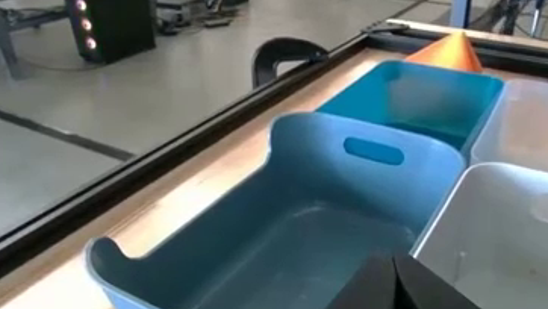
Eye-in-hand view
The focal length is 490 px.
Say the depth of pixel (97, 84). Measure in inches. Estimated at 123.9 inches.
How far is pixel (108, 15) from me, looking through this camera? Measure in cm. Close to 341.9 centimetres.
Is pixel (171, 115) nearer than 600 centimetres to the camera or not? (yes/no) yes
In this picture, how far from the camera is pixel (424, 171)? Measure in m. 0.327 metres, roughly.
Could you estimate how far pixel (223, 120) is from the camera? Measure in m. I'd say 0.529 metres.
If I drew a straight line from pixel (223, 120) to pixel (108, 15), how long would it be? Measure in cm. Estimated: 316.8 centimetres.
